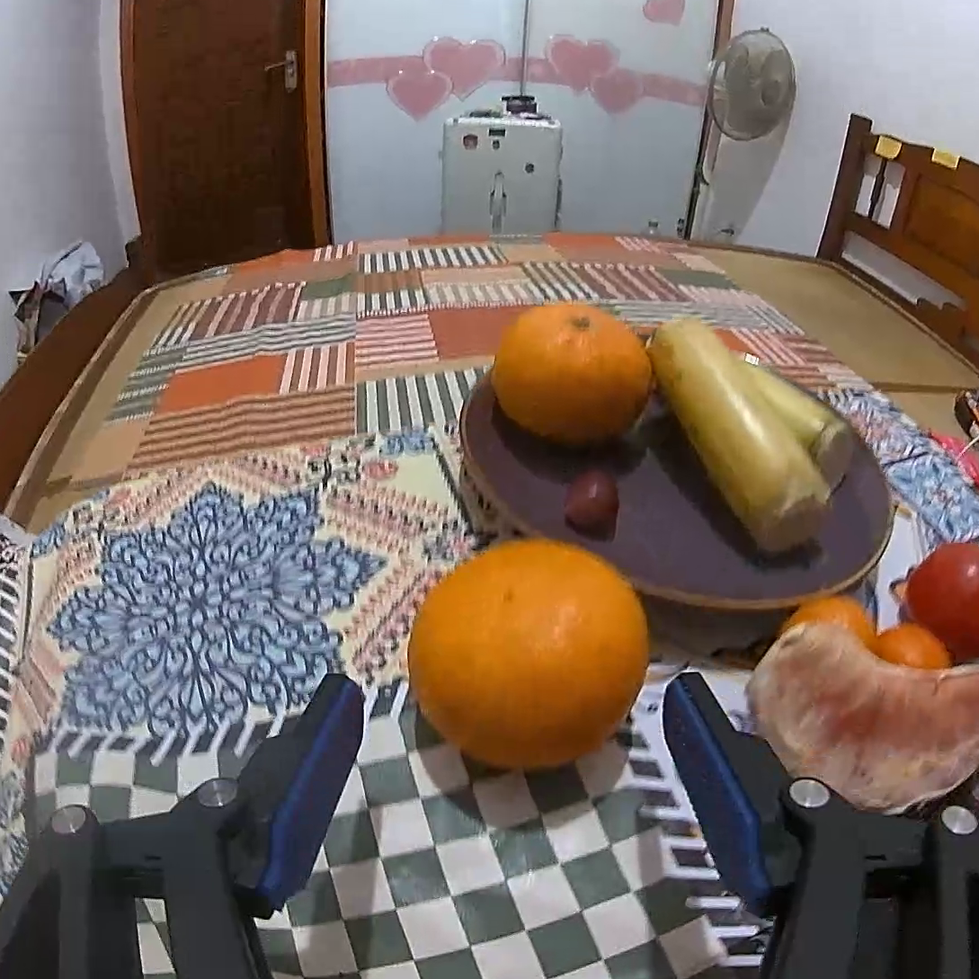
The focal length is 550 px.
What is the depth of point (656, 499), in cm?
21.8
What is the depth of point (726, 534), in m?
0.20
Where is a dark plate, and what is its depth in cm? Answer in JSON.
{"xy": [681, 547], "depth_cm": 19.8}
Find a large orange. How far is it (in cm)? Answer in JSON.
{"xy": [531, 641], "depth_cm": 12.3}
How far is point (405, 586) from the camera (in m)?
0.20
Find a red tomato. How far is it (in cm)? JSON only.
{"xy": [956, 596], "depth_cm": 15.6}
